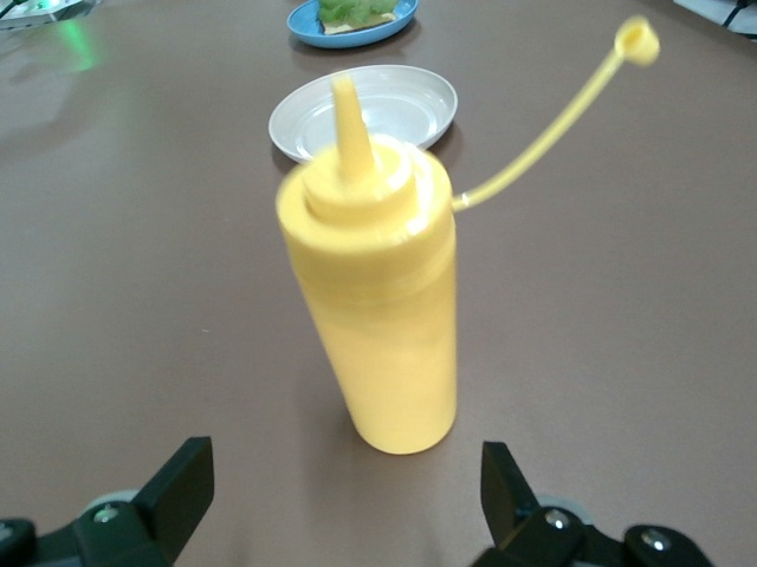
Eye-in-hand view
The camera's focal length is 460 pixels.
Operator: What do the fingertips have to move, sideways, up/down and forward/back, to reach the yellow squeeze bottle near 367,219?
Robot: right: 0.3 in, up: 3.2 in, back: 0.6 in
